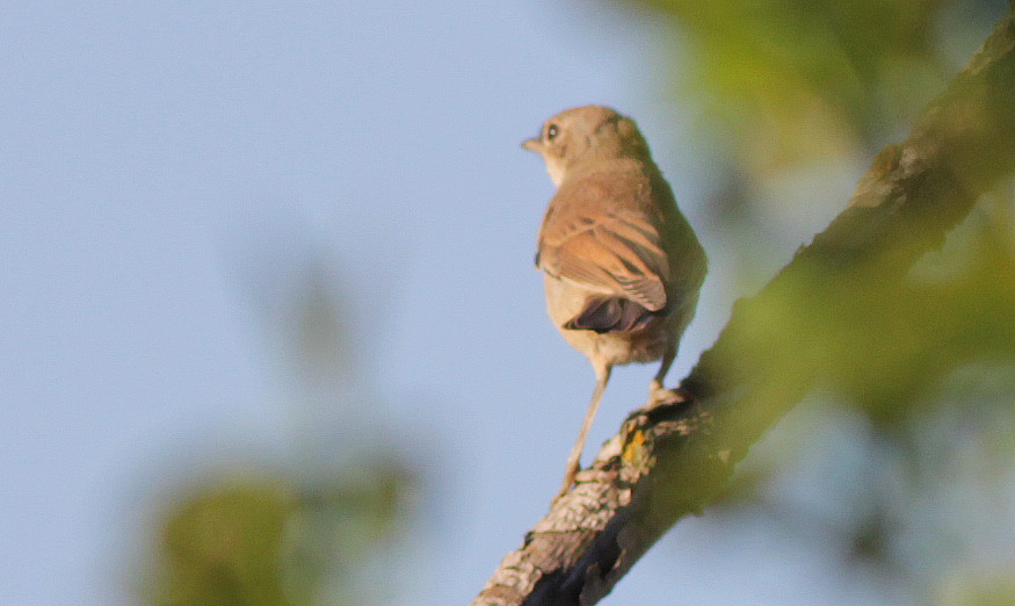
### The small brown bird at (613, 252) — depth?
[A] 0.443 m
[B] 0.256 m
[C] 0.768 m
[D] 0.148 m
A

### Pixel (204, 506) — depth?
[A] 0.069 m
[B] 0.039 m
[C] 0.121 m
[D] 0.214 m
D

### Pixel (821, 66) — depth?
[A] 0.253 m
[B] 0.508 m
A

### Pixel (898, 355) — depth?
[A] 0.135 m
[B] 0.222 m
B

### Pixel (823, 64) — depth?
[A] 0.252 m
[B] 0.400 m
A

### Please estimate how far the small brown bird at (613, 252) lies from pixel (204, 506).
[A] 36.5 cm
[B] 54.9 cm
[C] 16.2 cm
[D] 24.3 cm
D

